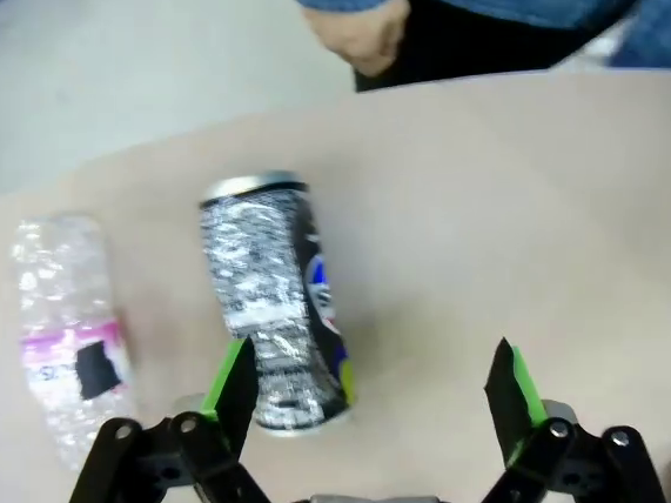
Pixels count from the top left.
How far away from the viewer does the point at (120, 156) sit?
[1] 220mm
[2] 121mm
[1]
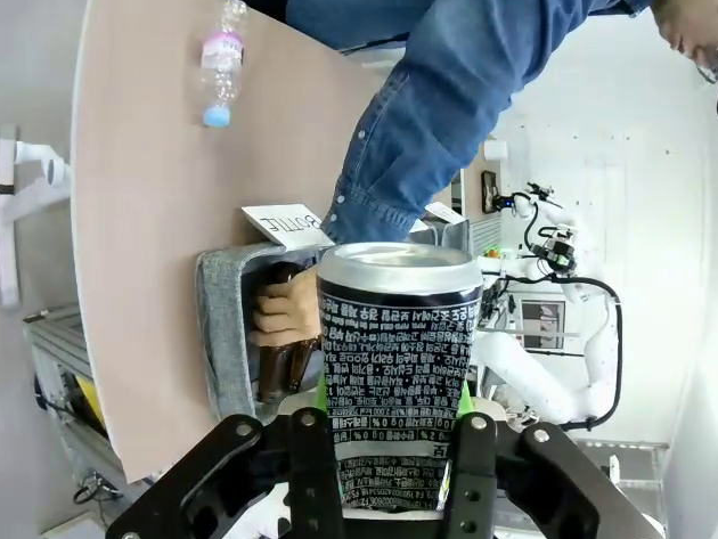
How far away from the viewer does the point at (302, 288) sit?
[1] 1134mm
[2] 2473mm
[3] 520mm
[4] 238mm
[3]
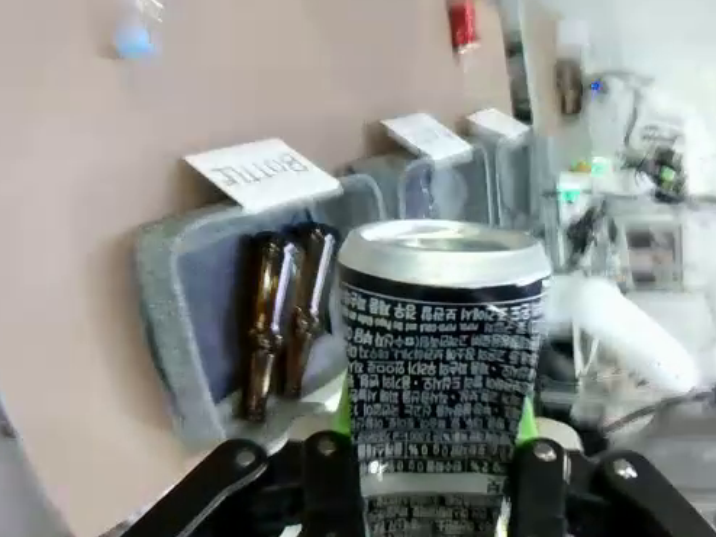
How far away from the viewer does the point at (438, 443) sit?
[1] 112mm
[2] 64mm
[1]
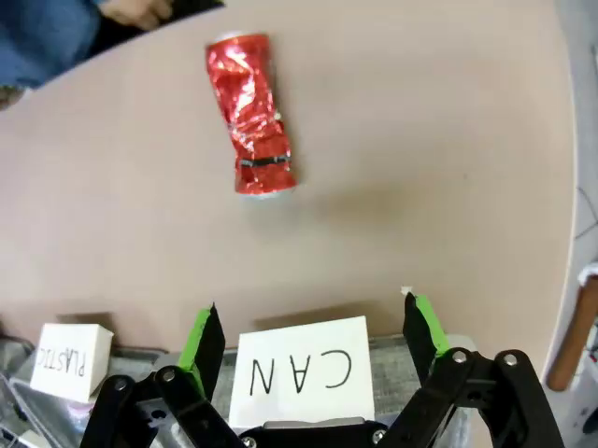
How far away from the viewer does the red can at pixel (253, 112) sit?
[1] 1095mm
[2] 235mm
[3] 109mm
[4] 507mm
[2]
